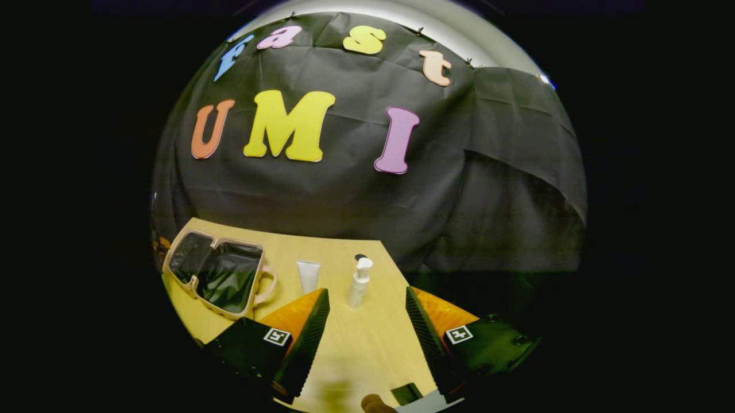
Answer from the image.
(1) camera to the table located at column 367, row 350 distance pls
A. 175 millimetres
B. 118 millimetres
C. 387 millimetres
D. 260 millimetres
Solution: C
(2) camera to the white tube located at column 308, row 277 distance pls
A. 435 millimetres
B. 1355 millimetres
C. 2393 millimetres
D. 767 millimetres
Solution: A
(3) camera to the white pump bottle located at column 359, row 281 distance pls
A. 451 millimetres
B. 1819 millimetres
C. 1143 millimetres
D. 718 millimetres
Solution: A
(4) camera to pixel column 256, row 343 distance pls
A. 38 millimetres
B. 60 millimetres
C. 23 millimetres
D. 15 millimetres
Solution: B
(5) camera to pixel column 361, row 94 distance pls
A. 864 millimetres
B. 1267 millimetres
C. 1858 millimetres
D. 589 millimetres
Solution: D
(6) camera to pixel column 390, row 88 distance pls
A. 601 millimetres
B. 306 millimetres
C. 79 millimetres
D. 156 millimetres
Solution: A
(7) Depth estimate for pixel column 283, row 207, please.
A. 198 millimetres
B. 103 millimetres
C. 730 millimetres
D. 380 millimetres
Solution: C
(8) the depth at pixel column 426, row 202?
A. 7242 millimetres
B. 3627 millimetres
C. 910 millimetres
D. 1817 millimetres
Solution: C
